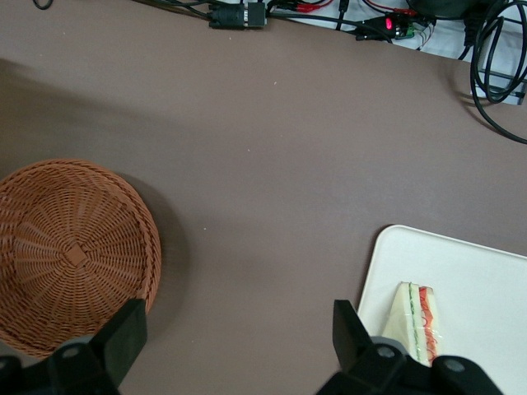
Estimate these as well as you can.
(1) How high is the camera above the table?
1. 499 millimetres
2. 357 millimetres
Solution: 1
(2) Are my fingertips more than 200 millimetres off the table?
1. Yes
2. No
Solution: 1
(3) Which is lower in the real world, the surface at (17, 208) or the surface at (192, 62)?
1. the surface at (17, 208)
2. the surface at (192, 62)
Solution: 2
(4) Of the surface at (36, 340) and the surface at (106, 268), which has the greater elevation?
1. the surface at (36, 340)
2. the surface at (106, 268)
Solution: 1
